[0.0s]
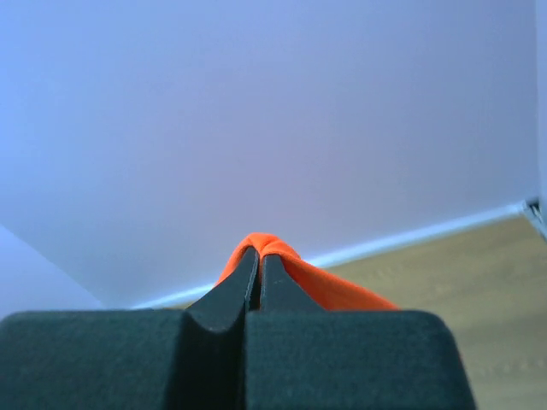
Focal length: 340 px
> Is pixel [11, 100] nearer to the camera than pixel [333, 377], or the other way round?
Pixel [333, 377] is the nearer one.
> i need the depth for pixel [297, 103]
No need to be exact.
Estimated at 61cm.
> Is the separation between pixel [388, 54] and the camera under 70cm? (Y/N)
Y
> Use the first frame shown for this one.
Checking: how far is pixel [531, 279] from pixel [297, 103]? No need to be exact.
The distance is about 51cm.
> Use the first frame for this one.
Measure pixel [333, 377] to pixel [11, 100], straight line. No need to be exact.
83cm or so.
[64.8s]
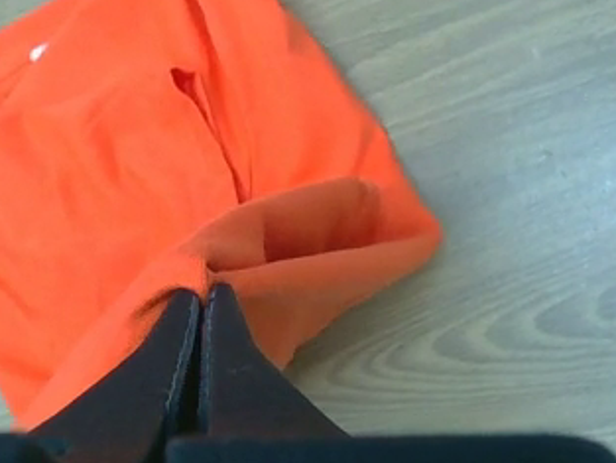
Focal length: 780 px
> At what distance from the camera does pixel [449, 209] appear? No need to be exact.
Estimated at 33cm.
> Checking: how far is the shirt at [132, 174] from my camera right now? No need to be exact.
Maybe 36cm.
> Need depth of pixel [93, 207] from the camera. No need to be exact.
I'd say 36cm.
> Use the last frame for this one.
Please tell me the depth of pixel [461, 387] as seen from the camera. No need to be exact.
Approximately 32cm.
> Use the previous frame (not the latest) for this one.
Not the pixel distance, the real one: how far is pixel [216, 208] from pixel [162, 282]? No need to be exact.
Just about 34cm.
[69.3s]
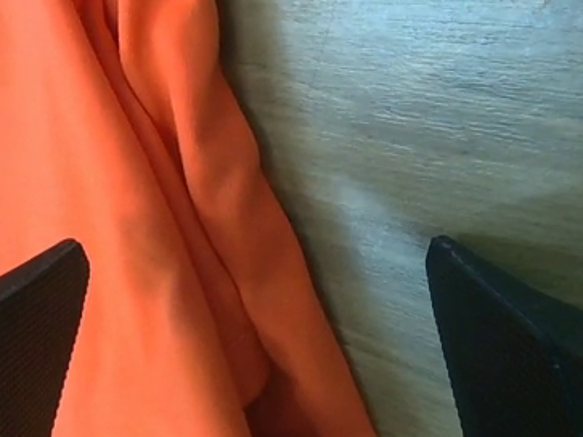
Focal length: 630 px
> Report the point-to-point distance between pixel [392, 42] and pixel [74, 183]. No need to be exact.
Roughly 10cm.
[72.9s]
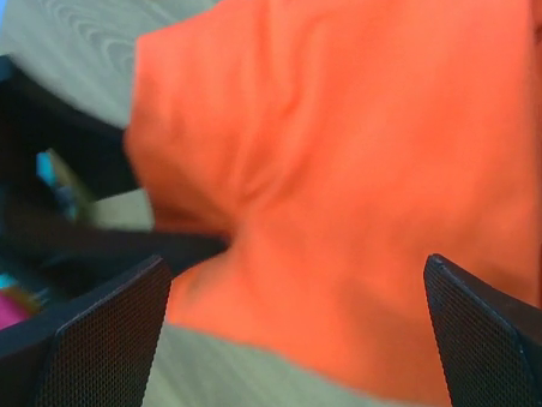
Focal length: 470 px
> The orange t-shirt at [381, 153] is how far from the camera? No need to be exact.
It's 20cm away.
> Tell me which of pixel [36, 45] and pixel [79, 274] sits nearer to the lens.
That would be pixel [79, 274].
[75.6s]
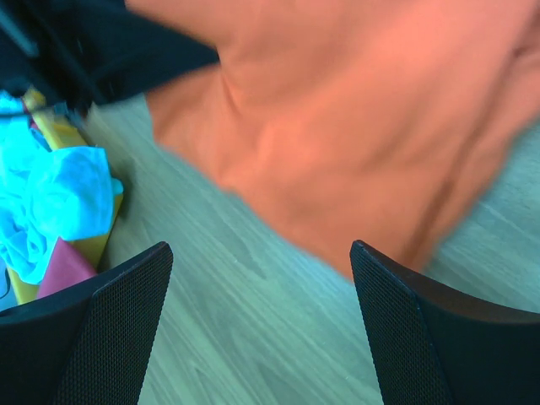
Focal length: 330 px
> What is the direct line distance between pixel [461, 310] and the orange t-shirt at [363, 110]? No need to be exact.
Best guess: 14cm.
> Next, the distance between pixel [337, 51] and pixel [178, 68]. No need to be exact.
That's roughly 10cm.
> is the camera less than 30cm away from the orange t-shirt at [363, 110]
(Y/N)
Y
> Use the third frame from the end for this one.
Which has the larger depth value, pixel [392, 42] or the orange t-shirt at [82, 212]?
The orange t-shirt at [82, 212].
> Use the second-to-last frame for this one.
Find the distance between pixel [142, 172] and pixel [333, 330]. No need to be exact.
That's roughly 14cm.
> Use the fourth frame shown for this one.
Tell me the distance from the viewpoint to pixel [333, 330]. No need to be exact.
I'd estimate 20cm.
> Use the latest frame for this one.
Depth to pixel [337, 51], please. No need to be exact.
Close to 19cm.
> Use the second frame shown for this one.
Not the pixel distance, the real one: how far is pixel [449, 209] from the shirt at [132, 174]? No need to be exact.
roughly 15cm
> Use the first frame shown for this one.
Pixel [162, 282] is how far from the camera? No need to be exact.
Roughly 96cm.
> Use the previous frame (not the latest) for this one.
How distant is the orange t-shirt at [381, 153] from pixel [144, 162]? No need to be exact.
14cm or so.
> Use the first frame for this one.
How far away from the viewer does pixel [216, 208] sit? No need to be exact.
The camera is 78cm from pixel [216, 208].
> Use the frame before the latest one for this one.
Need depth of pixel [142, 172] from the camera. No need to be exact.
Depth: 27cm.
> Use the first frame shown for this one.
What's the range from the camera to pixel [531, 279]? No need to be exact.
About 58cm.
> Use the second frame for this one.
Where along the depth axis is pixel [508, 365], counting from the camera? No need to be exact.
I'd estimate 32cm.
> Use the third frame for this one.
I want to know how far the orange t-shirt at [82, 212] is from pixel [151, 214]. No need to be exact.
Roughly 3cm in a straight line.
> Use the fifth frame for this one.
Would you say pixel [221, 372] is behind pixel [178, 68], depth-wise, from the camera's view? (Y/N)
Y
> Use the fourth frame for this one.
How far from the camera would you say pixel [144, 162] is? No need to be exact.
That's 27cm.
